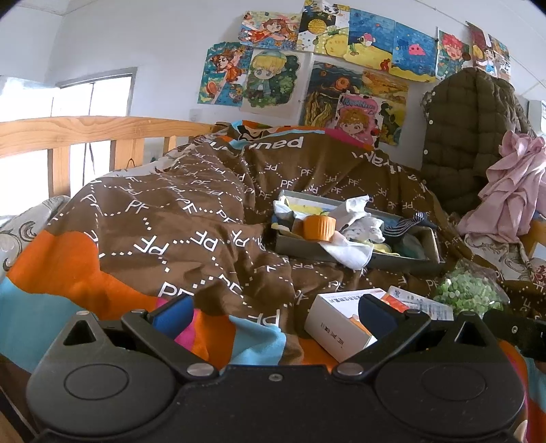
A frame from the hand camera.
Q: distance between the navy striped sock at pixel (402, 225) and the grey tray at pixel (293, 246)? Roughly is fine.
The grey tray at pixel (293, 246) lies at a distance from the navy striped sock at pixel (402, 225) of about 216 mm.
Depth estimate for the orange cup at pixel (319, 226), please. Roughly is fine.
Measured from the camera, the orange cup at pixel (319, 226) is 403 mm away.
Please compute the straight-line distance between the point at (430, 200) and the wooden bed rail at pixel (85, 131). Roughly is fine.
The vector from the point at (430, 200) to the wooden bed rail at pixel (85, 131) has a length of 991 mm.
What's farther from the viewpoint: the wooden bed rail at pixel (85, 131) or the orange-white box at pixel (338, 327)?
Measured from the camera, the farther of the wooden bed rail at pixel (85, 131) and the orange-white box at pixel (338, 327) is the wooden bed rail.
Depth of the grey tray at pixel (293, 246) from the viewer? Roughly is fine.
The grey tray at pixel (293, 246) sits 427 mm from the camera.
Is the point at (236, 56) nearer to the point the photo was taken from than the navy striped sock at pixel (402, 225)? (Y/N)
N
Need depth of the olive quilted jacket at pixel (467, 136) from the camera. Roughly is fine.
The depth of the olive quilted jacket at pixel (467, 136) is 723 mm.
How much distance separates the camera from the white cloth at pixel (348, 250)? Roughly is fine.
The estimated depth of the white cloth at pixel (348, 250) from the camera is 402 mm.
